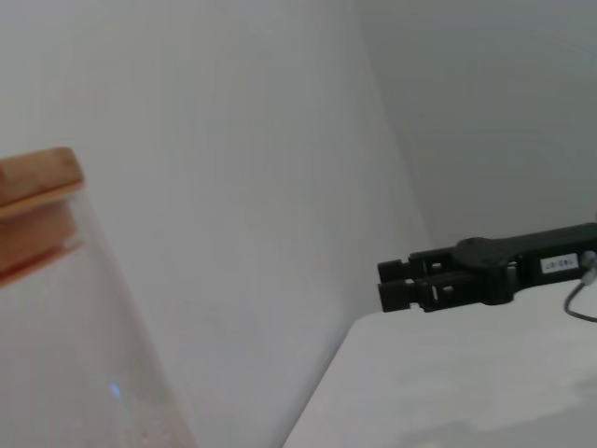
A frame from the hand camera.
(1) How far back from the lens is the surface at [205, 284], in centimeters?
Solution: 53.0 cm
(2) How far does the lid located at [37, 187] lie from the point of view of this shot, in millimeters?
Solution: 169 mm
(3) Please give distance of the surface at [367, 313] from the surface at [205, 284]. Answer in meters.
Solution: 0.375 m
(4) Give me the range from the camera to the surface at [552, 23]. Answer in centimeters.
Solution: 86.5 cm
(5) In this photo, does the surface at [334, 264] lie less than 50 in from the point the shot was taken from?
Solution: Yes
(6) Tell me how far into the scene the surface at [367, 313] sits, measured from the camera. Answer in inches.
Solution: 33.2 in
